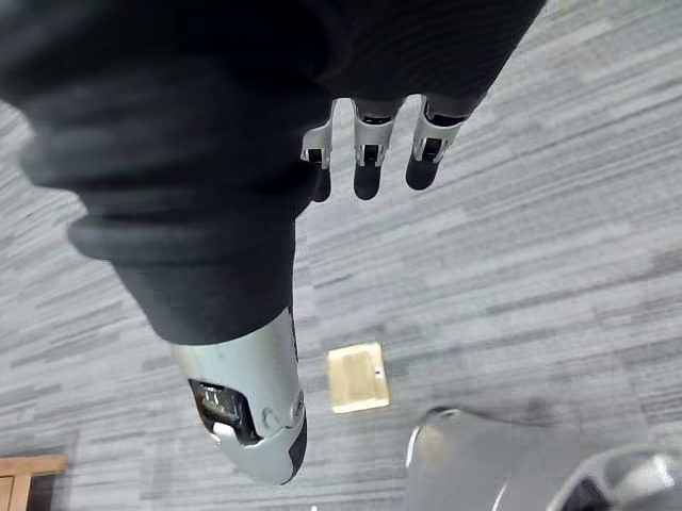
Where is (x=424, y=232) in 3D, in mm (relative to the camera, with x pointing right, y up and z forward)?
(179, 68, 623)

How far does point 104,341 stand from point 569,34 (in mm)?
1328

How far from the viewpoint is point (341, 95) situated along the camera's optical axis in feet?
0.226

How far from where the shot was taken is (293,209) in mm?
61

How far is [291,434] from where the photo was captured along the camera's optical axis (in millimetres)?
82

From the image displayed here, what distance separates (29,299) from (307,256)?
108.6cm

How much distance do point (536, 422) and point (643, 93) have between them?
2.008 feet

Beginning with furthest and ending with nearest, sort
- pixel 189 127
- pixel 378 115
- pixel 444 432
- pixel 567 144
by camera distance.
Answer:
pixel 567 144
pixel 444 432
pixel 378 115
pixel 189 127

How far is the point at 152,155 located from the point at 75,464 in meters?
1.066

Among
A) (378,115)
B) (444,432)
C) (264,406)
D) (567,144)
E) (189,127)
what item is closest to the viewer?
(189,127)

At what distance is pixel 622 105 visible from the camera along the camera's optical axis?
1.883 feet

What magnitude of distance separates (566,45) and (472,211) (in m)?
0.425

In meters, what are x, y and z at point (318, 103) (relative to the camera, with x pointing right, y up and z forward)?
(-0.003, 0.031, 0.062)

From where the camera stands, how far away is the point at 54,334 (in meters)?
0.968

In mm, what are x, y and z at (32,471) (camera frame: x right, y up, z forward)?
(-691, -471, 721)

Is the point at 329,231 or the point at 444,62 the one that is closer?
the point at 444,62

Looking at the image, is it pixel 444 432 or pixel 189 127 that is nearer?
pixel 189 127

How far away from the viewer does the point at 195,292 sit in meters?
0.058

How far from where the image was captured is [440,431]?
1.555 ft

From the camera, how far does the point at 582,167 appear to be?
56.3cm

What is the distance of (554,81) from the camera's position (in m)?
0.649

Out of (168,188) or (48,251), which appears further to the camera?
(48,251)
